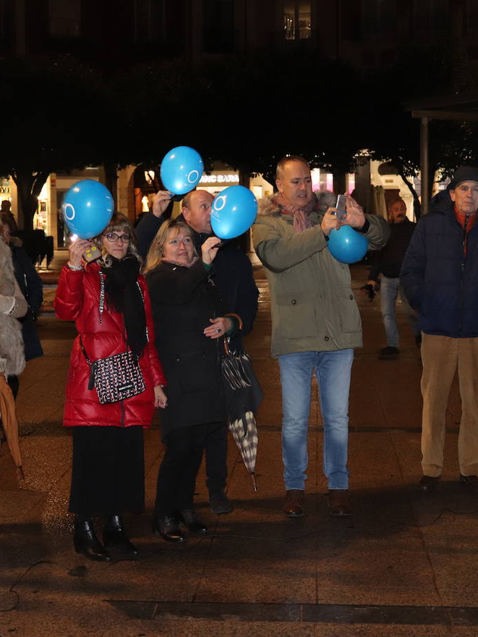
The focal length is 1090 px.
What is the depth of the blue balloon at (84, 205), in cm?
533.2
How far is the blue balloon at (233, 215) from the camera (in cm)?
559.4
